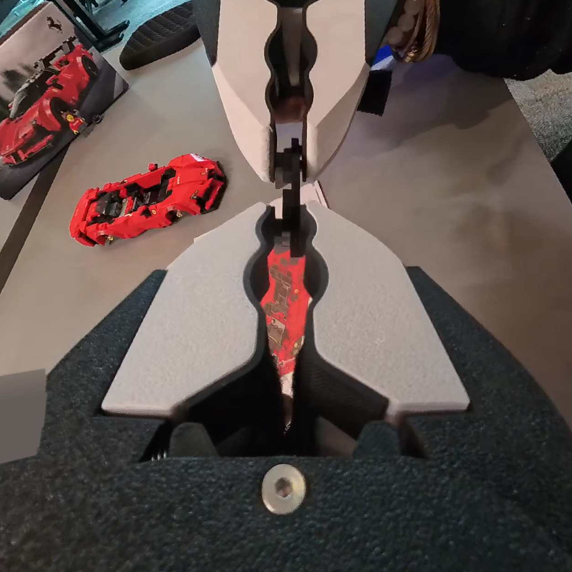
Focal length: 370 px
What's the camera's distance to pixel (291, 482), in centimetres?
Looks like 5.7 cm.

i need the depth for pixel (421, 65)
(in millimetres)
Approximately 314 mm.

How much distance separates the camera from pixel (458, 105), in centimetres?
It's roughly 27.8 cm from the lens.

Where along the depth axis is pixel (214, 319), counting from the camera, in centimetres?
8.3 cm or so.

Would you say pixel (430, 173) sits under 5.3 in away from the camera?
No.

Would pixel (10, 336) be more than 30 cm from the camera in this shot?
Yes.

